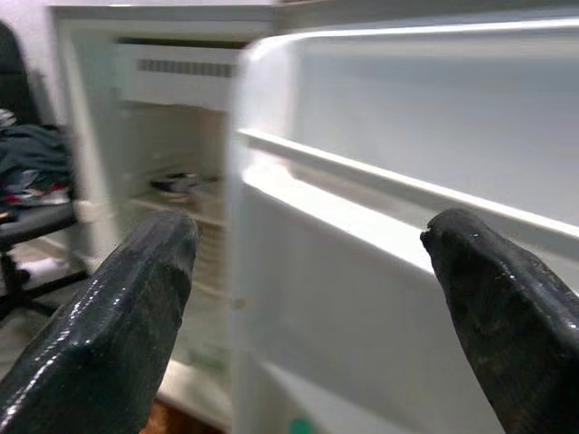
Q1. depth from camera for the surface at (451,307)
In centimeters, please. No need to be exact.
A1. 9

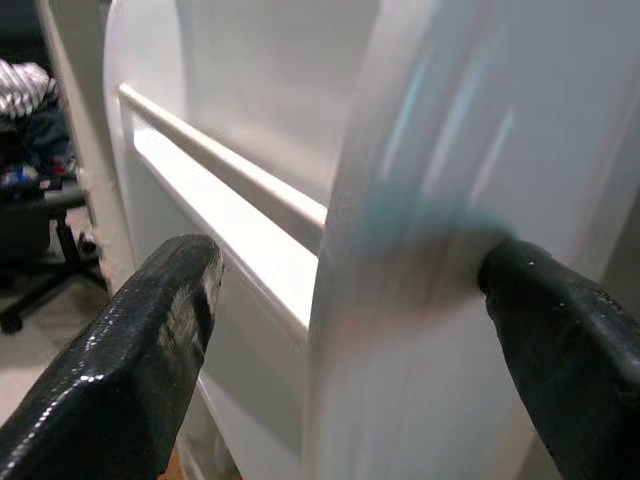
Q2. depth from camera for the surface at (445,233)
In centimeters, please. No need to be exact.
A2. 9

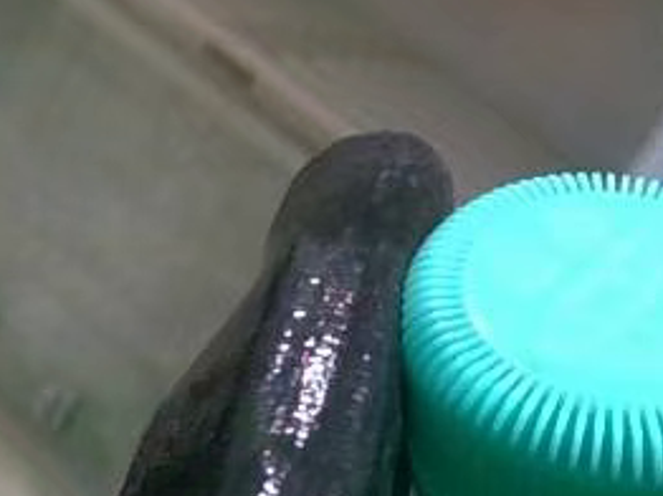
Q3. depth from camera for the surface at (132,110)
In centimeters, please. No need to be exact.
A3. 49

